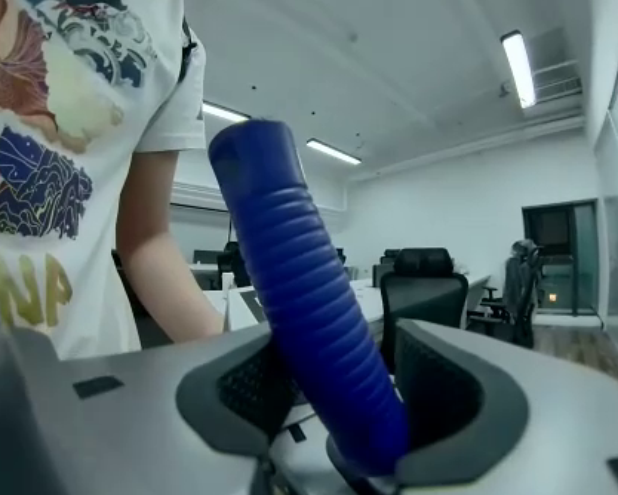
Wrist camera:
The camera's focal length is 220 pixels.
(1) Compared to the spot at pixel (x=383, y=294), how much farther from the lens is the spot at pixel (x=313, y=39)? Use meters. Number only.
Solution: 0.72
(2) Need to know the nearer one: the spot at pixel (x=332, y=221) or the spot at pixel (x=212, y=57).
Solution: spot at pixel (x=212, y=57)
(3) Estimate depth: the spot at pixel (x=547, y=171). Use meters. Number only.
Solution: 2.17
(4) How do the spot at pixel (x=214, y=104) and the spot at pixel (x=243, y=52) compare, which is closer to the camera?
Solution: spot at pixel (x=243, y=52)
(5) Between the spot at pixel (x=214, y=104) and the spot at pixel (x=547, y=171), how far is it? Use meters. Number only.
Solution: 6.00
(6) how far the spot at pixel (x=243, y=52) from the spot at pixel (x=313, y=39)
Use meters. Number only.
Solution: 1.07
